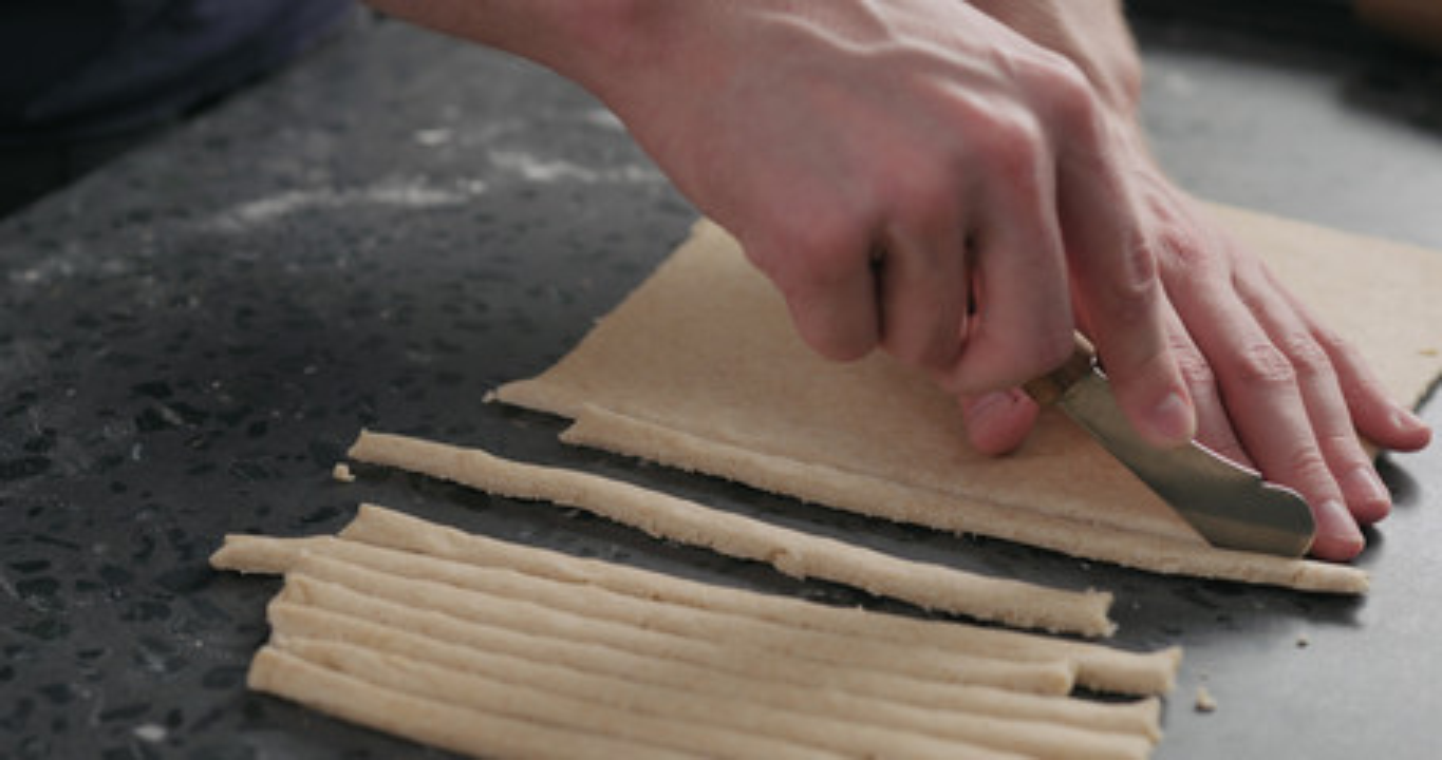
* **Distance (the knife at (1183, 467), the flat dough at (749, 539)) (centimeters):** 11.9
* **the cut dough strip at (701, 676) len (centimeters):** 22.0
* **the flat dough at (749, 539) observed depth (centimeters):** 64.0
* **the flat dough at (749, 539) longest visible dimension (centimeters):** 20.8
